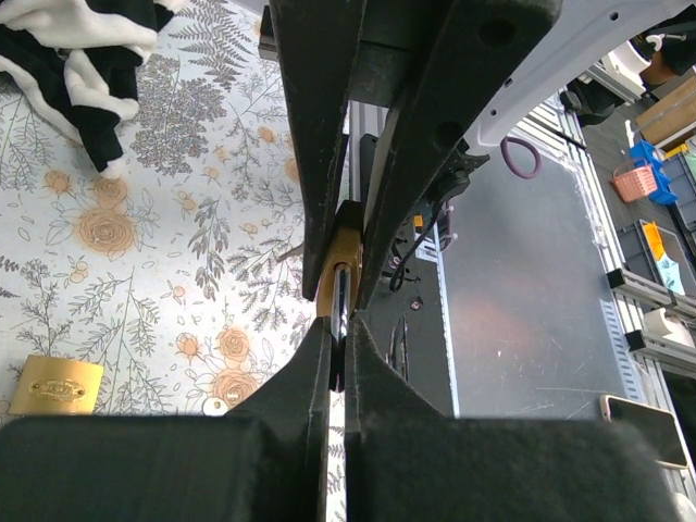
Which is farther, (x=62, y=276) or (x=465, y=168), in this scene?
(x=465, y=168)

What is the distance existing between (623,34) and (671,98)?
13.590ft

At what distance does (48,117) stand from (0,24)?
0.243 feet

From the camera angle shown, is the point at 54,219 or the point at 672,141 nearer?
the point at 54,219

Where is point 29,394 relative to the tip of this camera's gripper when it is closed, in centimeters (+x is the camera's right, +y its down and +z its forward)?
(-20.3, 6.6, 14.8)

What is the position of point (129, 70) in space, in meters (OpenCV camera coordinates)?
(-0.207, -0.181, 0.441)

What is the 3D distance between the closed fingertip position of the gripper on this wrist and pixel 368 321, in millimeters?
338

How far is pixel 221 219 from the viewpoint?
1.474 feet

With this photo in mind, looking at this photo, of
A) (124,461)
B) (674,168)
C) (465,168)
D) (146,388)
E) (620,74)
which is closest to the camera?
(124,461)

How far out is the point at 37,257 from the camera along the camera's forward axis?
0.349 metres

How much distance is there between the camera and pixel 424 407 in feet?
0.267

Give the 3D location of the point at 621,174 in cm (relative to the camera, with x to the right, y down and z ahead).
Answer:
(189.3, -59.8, 322.1)

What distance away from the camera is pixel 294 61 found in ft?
0.367

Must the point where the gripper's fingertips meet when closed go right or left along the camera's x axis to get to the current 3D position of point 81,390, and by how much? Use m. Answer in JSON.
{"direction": "left", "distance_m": 0.178}

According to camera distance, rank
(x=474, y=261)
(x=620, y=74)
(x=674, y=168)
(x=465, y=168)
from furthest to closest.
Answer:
(x=674, y=168), (x=620, y=74), (x=474, y=261), (x=465, y=168)

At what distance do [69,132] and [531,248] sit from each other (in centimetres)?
61.0

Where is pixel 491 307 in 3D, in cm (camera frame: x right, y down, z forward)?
(18.3, 5.9, 59.8)

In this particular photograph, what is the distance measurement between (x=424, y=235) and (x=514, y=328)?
0.615 ft

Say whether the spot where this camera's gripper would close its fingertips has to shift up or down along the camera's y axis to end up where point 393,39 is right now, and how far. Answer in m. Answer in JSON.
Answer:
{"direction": "up", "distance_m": 0.079}

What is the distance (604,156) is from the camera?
3.227m

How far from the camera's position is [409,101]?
0.392 feet

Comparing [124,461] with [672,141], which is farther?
[672,141]

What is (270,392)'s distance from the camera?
87 millimetres

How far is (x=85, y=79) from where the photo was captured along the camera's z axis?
1.331 ft

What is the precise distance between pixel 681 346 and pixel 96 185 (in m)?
0.891

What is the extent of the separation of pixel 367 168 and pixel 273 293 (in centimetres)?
19.1

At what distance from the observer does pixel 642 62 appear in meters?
1.251
